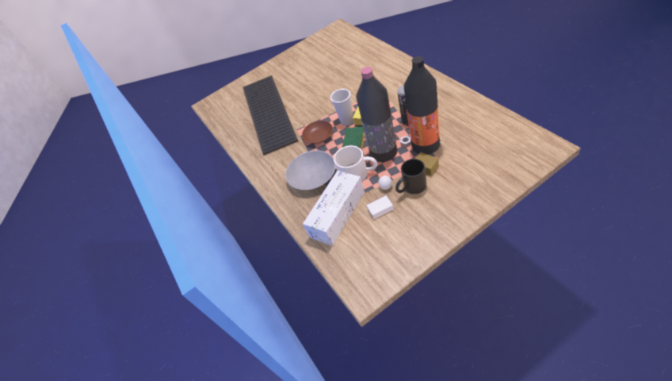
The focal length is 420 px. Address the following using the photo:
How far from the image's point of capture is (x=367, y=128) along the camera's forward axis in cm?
120.7

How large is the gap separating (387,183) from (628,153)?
5.225 feet

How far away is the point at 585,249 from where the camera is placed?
1.837 meters

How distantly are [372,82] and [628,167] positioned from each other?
163.8 cm

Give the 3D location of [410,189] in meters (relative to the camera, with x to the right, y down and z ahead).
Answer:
(0.212, -0.003, 1.182)

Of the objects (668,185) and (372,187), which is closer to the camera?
(372,187)

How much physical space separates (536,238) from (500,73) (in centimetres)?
123.4

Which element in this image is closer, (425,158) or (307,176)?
(425,158)

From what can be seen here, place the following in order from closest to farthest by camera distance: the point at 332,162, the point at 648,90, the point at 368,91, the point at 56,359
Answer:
the point at 368,91, the point at 332,162, the point at 56,359, the point at 648,90

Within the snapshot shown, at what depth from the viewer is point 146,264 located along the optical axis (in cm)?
236.8

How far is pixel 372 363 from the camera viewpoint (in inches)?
68.73

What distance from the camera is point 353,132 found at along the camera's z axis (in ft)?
4.498

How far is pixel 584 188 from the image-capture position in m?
2.024

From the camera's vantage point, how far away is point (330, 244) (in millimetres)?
1144

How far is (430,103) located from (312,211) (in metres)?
0.435

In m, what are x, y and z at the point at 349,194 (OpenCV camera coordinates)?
(0.039, 0.012, 1.161)

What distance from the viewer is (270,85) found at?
1674mm
